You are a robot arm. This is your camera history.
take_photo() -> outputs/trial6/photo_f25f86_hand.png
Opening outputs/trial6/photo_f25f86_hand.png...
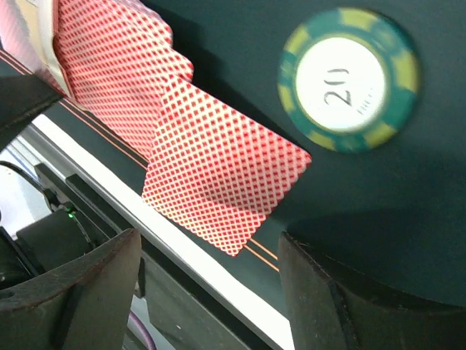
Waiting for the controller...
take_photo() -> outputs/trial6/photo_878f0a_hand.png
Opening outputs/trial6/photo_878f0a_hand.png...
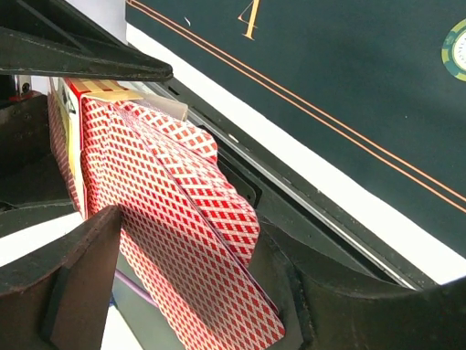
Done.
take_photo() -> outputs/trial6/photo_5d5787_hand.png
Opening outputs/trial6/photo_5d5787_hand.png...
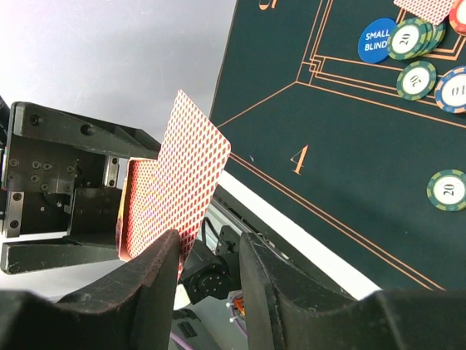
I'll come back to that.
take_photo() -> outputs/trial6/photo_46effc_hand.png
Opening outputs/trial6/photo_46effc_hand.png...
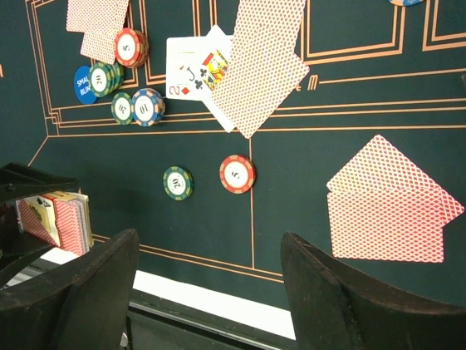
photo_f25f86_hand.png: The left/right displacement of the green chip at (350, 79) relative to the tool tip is 4.0 centimetres to the right.
